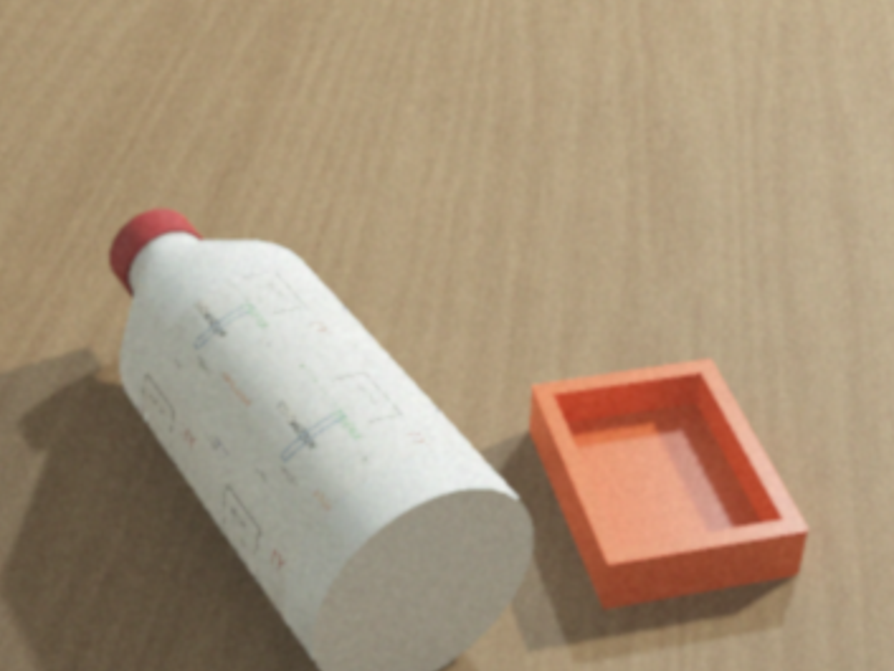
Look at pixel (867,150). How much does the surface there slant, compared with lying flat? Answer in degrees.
0
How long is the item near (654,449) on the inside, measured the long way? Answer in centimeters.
6.6
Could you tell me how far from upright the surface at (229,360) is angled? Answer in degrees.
59
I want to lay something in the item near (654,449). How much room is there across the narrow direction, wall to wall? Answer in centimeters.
4.9
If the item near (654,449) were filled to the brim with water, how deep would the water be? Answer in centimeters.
1.3
